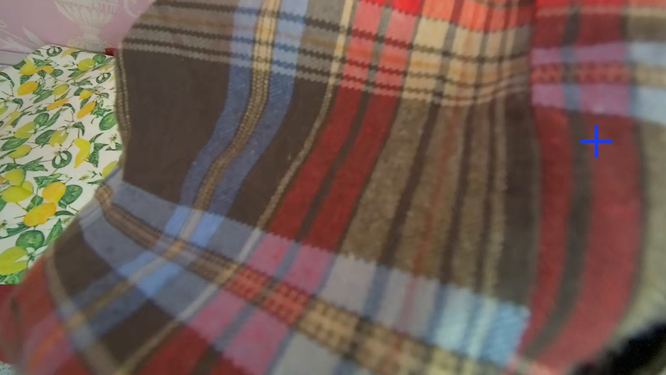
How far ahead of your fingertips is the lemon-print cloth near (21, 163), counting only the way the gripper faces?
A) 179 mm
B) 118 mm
A
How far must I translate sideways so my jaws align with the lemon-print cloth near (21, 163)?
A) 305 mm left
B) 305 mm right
A
